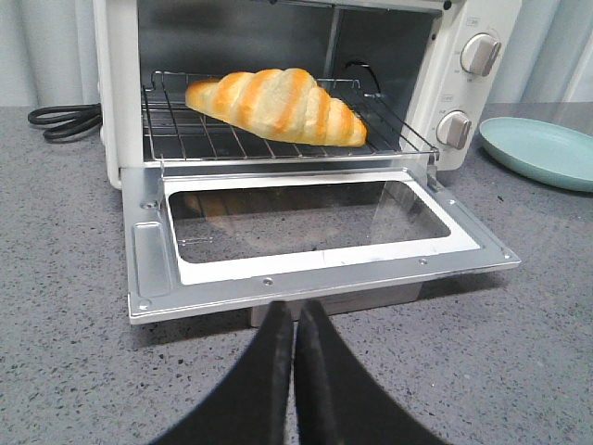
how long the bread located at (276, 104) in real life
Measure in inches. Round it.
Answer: Roughly 5in.
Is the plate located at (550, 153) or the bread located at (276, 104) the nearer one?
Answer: The bread.
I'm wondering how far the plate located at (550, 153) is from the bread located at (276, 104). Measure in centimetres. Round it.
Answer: Roughly 47cm.
